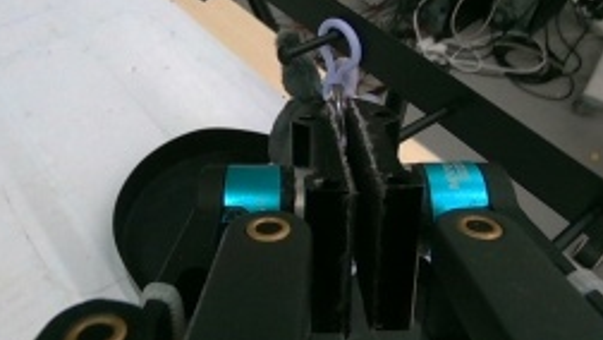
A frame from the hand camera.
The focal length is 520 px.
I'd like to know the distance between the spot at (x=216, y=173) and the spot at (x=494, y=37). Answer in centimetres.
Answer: about 172 centimetres
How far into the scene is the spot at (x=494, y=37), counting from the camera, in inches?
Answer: about 64 inches
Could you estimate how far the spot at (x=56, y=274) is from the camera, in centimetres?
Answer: about 36 centimetres
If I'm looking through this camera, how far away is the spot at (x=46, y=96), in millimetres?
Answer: about 461 millimetres
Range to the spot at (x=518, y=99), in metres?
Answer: about 1.49 metres
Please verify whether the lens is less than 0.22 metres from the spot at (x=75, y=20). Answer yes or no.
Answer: no
